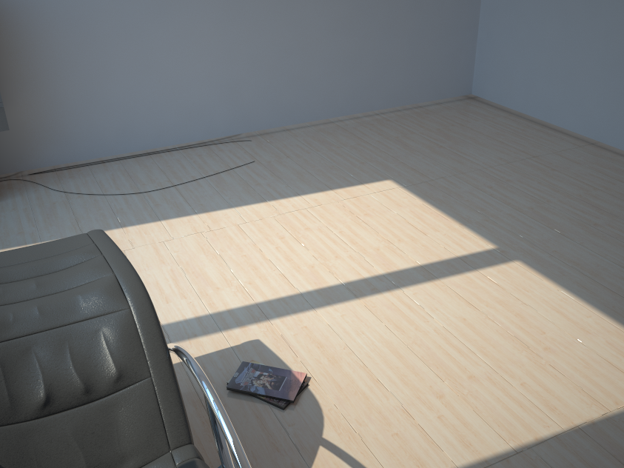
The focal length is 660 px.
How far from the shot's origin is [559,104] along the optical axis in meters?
5.80

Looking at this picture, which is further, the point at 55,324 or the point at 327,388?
the point at 327,388

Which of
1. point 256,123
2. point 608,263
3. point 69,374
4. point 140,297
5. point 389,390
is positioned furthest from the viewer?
point 256,123

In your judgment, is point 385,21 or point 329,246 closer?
point 329,246

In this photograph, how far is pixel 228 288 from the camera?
11.9 feet

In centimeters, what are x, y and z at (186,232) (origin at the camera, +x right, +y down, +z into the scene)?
(-81, -1, 424)

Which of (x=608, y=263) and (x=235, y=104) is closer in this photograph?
(x=608, y=263)

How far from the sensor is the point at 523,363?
3.00 metres

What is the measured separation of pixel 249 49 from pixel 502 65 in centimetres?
247

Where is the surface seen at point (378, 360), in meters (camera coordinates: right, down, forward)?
(0.31, 0.59, 3.04)

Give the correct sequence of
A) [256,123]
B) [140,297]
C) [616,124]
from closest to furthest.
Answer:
1. [140,297]
2. [616,124]
3. [256,123]

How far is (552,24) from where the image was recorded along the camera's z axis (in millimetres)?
5684

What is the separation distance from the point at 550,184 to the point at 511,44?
6.35 feet

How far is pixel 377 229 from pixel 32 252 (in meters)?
2.23

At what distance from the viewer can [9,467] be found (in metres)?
1.93

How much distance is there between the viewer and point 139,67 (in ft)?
17.1

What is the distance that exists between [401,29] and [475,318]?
144 inches

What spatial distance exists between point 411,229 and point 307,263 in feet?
2.55

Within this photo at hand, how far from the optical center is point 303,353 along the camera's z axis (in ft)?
10.2

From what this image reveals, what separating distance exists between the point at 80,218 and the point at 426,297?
7.92 feet

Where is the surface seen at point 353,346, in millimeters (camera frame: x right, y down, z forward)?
(199, 542, 3136)

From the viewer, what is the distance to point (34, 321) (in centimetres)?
220

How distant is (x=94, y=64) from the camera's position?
5050mm
